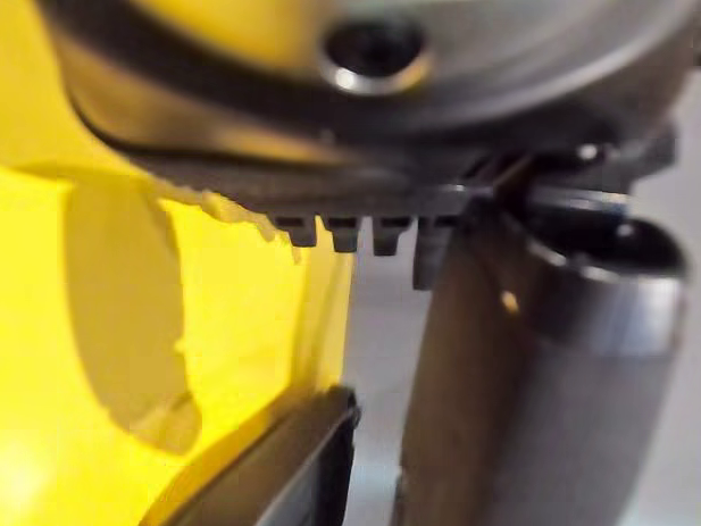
distance from camera to the surface at column 291, row 186 (millimeters) = 61
farther one between the surface at column 320, row 469 and the surface at column 43, row 69 = surface at column 320, row 469
shallower of the surface at column 604, row 414 and the surface at column 11, row 503 = surface at column 604, row 414
line length the surface at column 43, row 69 to the surface at column 291, row 186 (millimeters) = 77
range to the surface at column 3, row 326 (millimeters) = 81
line length the surface at column 508, row 461 to the surface at column 3, row 326 (millimeters) = 111
